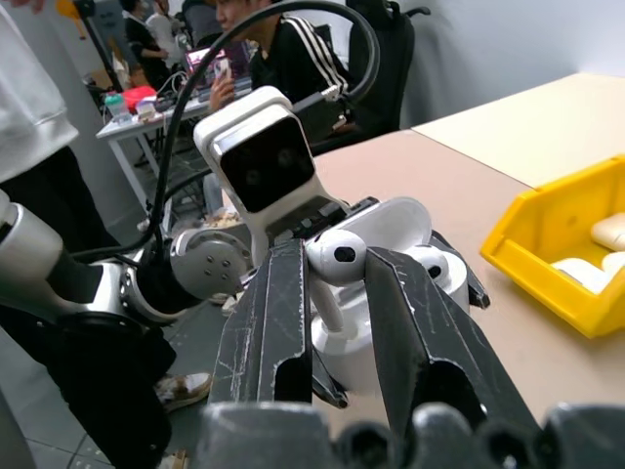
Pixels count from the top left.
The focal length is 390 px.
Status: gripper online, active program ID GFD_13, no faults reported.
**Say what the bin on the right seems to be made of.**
It seems to be made of plastic.

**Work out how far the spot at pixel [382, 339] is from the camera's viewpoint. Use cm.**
8.0 centimeters

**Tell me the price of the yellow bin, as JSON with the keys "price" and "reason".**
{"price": null, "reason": "The price can't be told from the photo."}

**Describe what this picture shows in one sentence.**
A dark gripper holds a white earbud near an open white case, with another robot arm facing it, a yellow bin on the table and people in the background.

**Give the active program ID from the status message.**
The active program ID is GFD_13.

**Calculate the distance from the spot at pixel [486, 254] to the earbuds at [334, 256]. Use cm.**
29.1 centimeters

